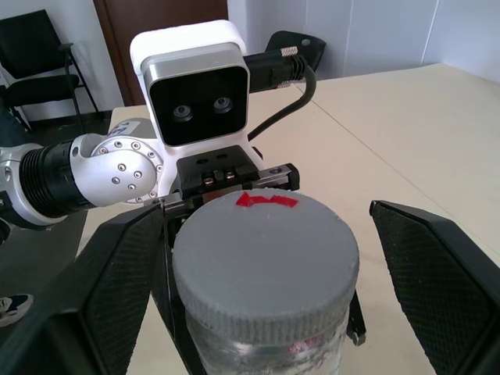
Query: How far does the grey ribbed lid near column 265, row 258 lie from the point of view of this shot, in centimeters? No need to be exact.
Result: 7 cm
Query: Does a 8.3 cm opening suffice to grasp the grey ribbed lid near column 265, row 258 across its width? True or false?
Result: true
